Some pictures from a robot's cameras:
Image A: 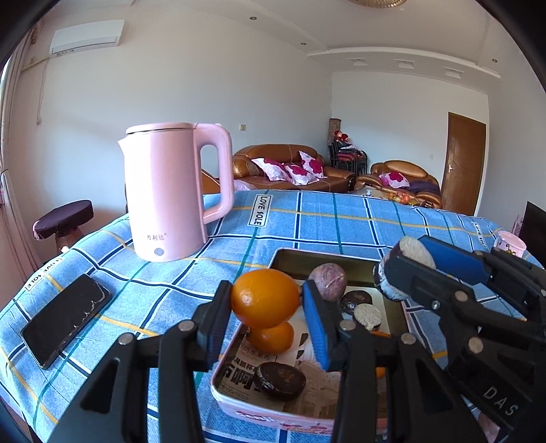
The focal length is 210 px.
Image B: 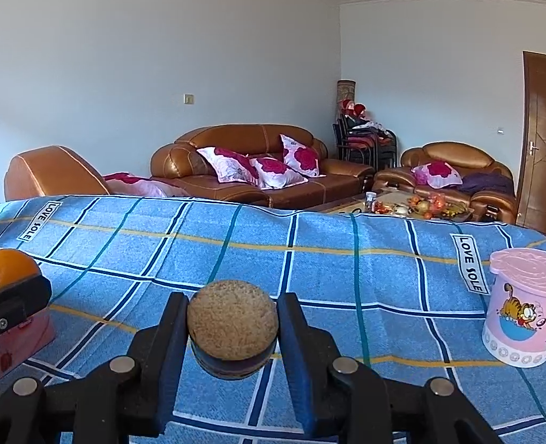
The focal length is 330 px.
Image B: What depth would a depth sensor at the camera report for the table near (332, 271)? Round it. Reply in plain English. Roughly 36 centimetres.
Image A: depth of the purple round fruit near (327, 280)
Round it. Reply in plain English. Maybe 21 centimetres.
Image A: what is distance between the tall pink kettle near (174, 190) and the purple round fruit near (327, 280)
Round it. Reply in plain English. Just about 24 centimetres.
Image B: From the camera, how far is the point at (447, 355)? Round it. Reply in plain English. It's roughly 24 centimetres from the lens.
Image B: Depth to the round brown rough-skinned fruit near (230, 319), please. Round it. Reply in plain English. About 11 centimetres.
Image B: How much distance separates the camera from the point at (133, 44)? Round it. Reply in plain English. It's about 219 centimetres away.
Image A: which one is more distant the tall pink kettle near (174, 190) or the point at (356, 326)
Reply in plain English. The tall pink kettle near (174, 190), I'd say.
